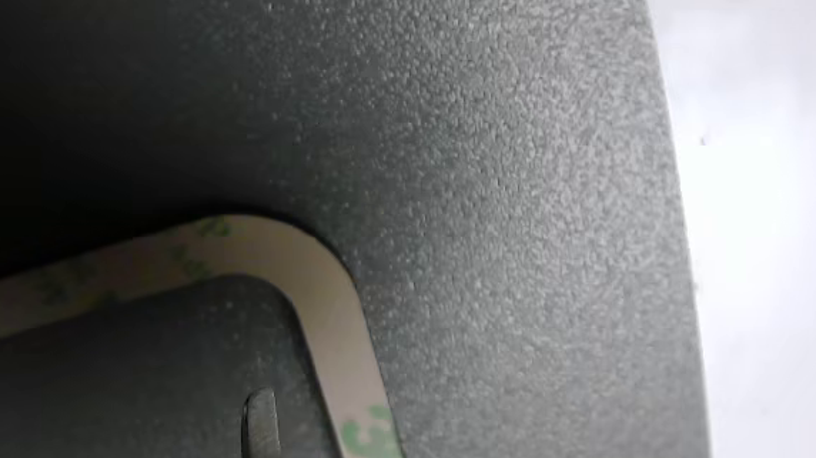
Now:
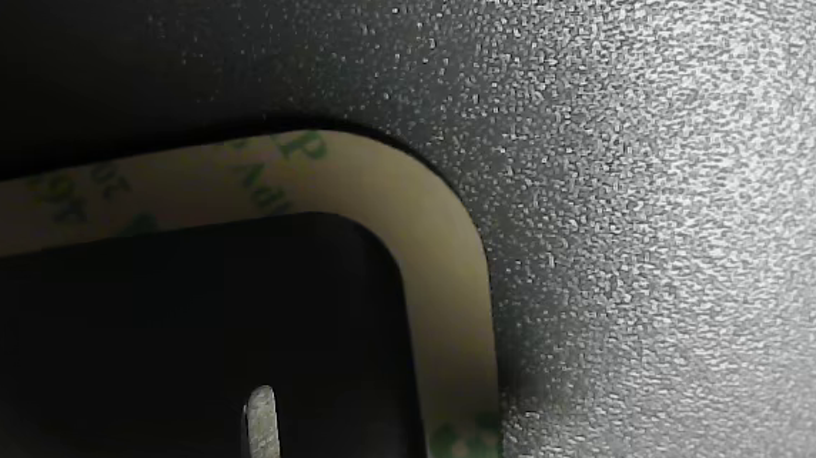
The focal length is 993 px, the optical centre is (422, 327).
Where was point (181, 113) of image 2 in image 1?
[124, 214]
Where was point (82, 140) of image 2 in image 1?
[55, 242]
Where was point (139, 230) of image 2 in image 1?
[106, 303]
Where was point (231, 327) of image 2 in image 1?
[183, 365]
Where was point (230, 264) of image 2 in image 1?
[175, 319]
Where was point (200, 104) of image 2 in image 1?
[136, 206]
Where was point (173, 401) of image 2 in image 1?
[149, 426]
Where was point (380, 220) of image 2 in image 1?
[276, 274]
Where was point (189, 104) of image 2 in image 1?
[128, 207]
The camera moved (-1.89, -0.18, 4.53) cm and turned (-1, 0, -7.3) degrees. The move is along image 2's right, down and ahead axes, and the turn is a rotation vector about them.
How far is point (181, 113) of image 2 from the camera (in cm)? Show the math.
In image 1: (124, 214)
Lens distortion: too large to triangulate
Estimated depth ≈ 12.3 cm
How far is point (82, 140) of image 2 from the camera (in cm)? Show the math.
In image 1: (55, 242)
Lens distortion: too large to triangulate
Estimated depth ≈ 12.4 cm
